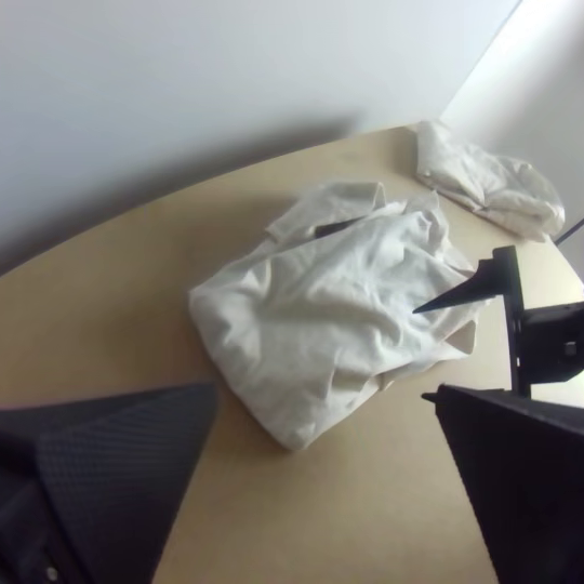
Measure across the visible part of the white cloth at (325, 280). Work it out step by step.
True span ≈ 20.7 cm
Opposite edges: (287, 212), (386, 386)
Span in pixels = √((386 − 287)² + (386 − 212)²) = 200 px
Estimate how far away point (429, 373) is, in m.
0.403
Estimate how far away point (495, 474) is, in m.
0.072
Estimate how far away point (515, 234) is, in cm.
59.4
